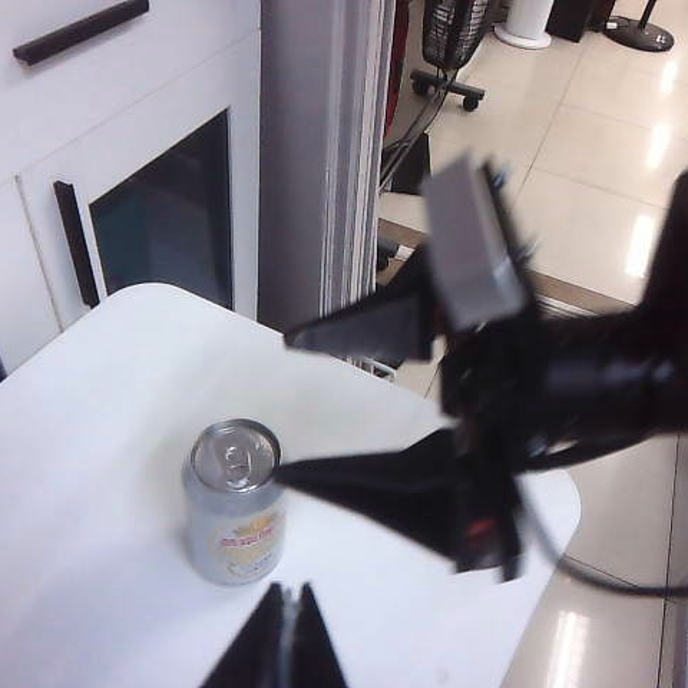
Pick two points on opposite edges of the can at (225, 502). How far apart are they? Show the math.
Physical span ≈ 5.3 cm
Edges: (190, 505), (280, 498)
Span in the image = √((280 − 190)² + (505 − 498)²) = 90 px
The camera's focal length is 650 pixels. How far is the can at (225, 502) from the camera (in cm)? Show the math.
Depth = focal length × physical span / span in the image = 650 × 5.3 / 90 = 38.3 cm
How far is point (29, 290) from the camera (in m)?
0.607
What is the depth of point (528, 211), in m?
2.123
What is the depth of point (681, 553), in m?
1.368
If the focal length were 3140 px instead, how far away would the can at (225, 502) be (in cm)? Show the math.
Depth = focal length × physical span / span in the image = 3140 × 5.3 / 90 = 184.9 cm
